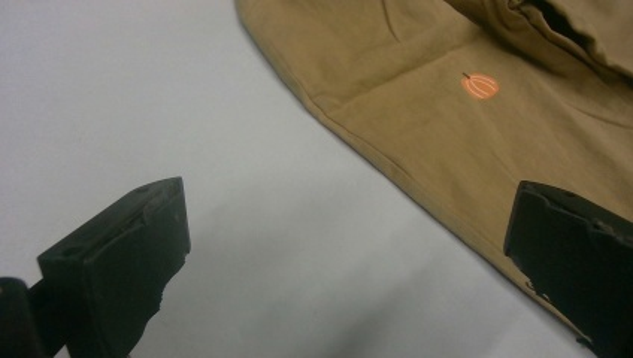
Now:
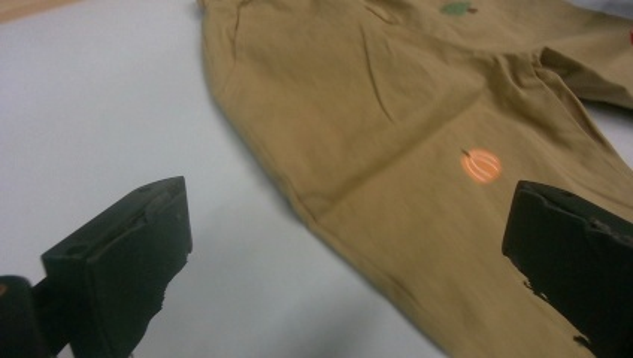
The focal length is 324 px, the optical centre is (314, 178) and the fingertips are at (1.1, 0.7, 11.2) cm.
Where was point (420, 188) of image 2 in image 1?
[421, 97]
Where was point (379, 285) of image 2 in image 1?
[378, 163]
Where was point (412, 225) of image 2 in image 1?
[412, 123]
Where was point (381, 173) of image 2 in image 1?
[386, 83]
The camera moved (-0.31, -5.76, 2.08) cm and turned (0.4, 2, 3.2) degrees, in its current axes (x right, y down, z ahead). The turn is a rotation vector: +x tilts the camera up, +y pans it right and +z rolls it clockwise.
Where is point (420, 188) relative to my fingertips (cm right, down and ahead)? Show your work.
In image 1: (421, 97)
Lens distortion: small
Corrected for the turn = (421, 97) rotated by (-0.4, -2, -3.2) degrees = (404, 95)
Disparity in y = 95 - 188 = -93 px
Pixels from centre = 95 - 178 = -83 px
Depth = (focal length * move down - pixels from centre * move ahead) / disparity = (324 * (-5.76) - (-83) * 2.08) / (-93) = (-1866.24 - (-172.64)) / (-93) = -1693.6 / (-93) = 18.2 cm
Right of the camera = (x - centre x) * depth / focal length = (420 - 314) * 18.2 / 324 = 6.0 cm
Down from the camera = (y - centre y) * depth / focal length = (188 - 178) * 18.2 / 324 = 0.6 cm
Offset = (right, down, depth) - fingertips = (6.0, 0.6, 18.2) - (1.1, 0.7, 11.2) = (4.9, -0.1, 7.0) cm
If I closed now, would that point be between the fingertips? no
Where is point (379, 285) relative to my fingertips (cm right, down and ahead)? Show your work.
In image 1: (378, 163)
Lens distortion: small
Corrected for the turn = (378, 163) rotated by (-0.4, -2, -3.2) degrees = (365, 162)
Disparity in y = 162 - 285 = -123 px
Pixels from centre = 162 - 178 = -16 px
Depth = (focal length * move down - pixels from centre * move ahead) / disparity = (324 * (-5.76) - (-16) * 2.08) / (-123) = (-1866.24 - (-33.28)) / (-123) = -1832.96 / (-123) = 14.9 cm
Right of the camera = (x - centre x) * depth / focal length = (379 - 314) * 14.9 / 324 = 3.0 cm
Down from the camera = (y - centre y) * depth / focal length = (285 - 178) * 14.9 / 324 = 4.9 cm
Offset = (right, down, depth) - fingertips = (3.0, 4.9, 14.9) - (1.1, 0.7, 11.2) = (1.9, 4.2, 3.7) cm
If I closed now, would that point be between the fingertips? no
